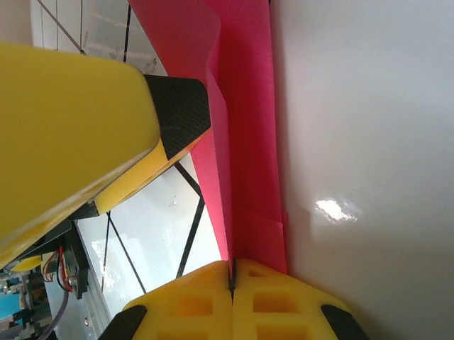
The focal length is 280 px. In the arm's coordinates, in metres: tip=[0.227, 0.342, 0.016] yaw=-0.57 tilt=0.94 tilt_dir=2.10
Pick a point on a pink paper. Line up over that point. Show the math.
Pink paper: pixel (215, 42)
Where the gripper would land: (246, 270)
Error right in the picture: about -0.006 m
Error up in the picture: about 0.078 m
Picture right, in the arm's axes = (cos(yaw), sin(yaw)) = (cos(-0.57), sin(-0.57)) = (0.842, -0.540)
Picture up, in the arm's axes = (-sin(yaw), cos(yaw)) = (0.540, 0.842)
Move = error right * picture right + error up * picture up = -0.006 * (0.842, -0.540) + 0.078 * (0.540, 0.842) = (0.037, 0.069) m
Goal = tip + move = (0.227, 0.342) + (0.037, 0.069) = (0.264, 0.411) m
Length of the move = sqrt(0.037^2 + 0.069^2) = 0.078 m
Lined up before moving (within 0.02 m)? 0.078 >= 0.02, so no
